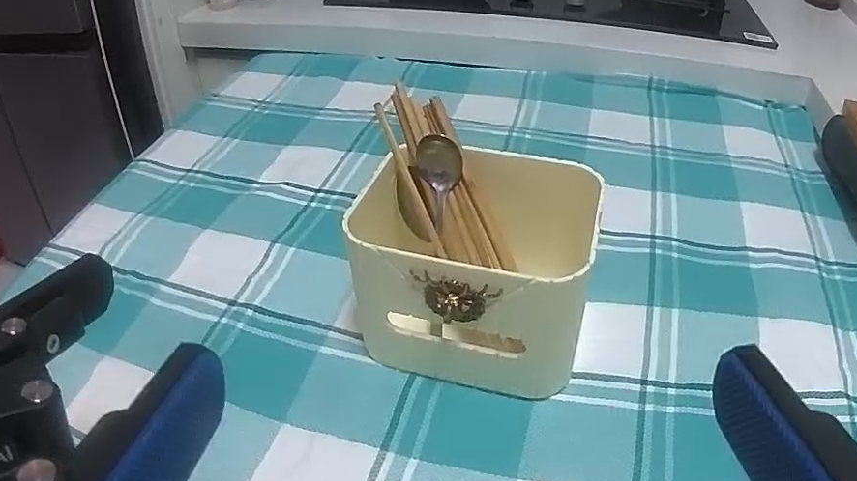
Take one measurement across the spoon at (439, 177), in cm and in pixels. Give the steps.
Physical span ≈ 7.1 cm
Edges: (439, 135), (439, 232)
Span in pixels = 232 - 135 = 97 px
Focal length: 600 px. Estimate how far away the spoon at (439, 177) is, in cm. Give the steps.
Distance = focal length · physical span / span in pixels = 600 · 7.1 / 97 = 43.9 cm
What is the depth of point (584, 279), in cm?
34.4
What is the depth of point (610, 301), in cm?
47.9
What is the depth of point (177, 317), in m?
0.456
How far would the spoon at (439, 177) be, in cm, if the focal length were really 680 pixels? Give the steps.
Distance = focal length · physical span / span in pixels = 680 · 7.1 / 97 = 49.8 cm
